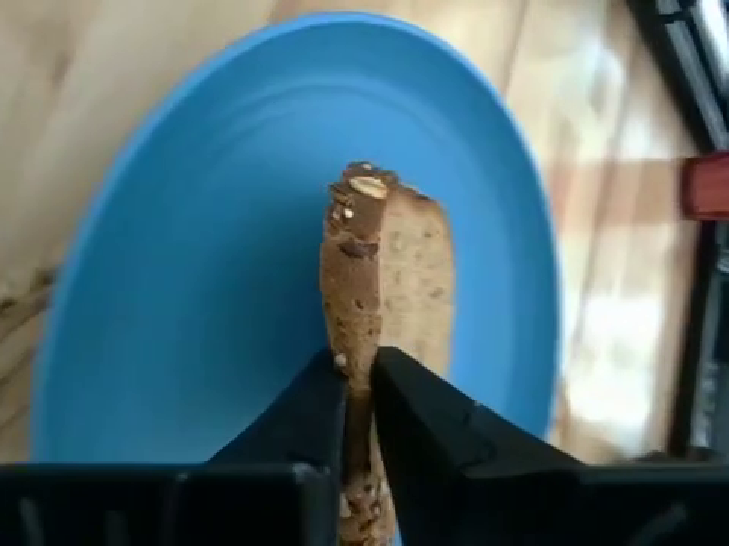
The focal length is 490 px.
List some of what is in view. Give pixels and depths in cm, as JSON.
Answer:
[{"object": "small blue plate", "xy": [186, 260], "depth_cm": 11.1}, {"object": "toast slice", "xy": [366, 288], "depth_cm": 9.1}]

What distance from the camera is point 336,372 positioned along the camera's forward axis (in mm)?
88

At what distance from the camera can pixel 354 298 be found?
91 mm

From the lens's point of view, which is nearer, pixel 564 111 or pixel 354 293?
pixel 354 293

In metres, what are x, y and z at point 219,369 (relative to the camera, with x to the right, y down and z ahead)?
(-0.037, 0.025, 0.124)

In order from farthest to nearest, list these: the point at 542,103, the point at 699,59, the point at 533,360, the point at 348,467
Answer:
1. the point at 699,59
2. the point at 542,103
3. the point at 533,360
4. the point at 348,467

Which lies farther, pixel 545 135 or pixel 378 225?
pixel 545 135

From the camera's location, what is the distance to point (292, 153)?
13.1cm

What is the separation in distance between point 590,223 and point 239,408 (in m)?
0.291

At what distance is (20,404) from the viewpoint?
10.1cm

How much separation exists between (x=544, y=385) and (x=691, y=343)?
391 millimetres

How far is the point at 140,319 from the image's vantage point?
0.103 m

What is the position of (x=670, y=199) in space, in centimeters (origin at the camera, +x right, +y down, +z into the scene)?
(27.9, -6.7, 47.5)

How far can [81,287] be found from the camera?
0.264ft

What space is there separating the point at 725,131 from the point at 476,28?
0.412m

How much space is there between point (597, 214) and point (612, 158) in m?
0.049

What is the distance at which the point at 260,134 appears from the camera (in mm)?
119

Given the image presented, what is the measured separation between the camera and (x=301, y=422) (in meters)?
0.068
